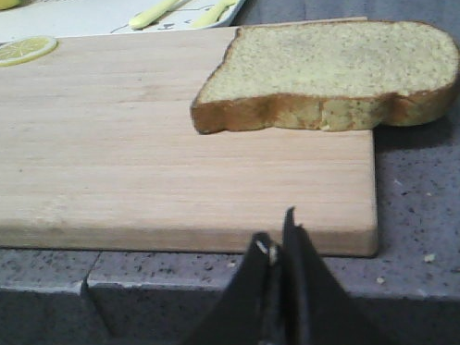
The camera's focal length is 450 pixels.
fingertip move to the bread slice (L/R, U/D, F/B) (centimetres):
right 3, then up 2, then forward 15
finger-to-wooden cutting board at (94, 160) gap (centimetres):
16
